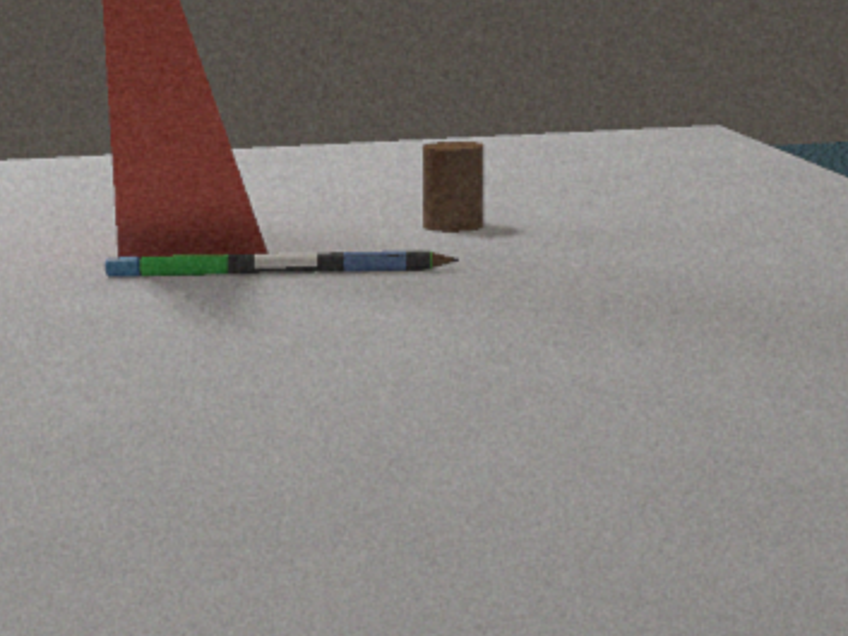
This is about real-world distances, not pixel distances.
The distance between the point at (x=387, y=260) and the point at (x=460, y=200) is 89 mm.
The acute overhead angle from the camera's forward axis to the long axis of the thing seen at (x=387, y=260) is 90 deg.
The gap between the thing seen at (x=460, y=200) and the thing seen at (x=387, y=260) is 76 mm.
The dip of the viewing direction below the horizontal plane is 13 deg.
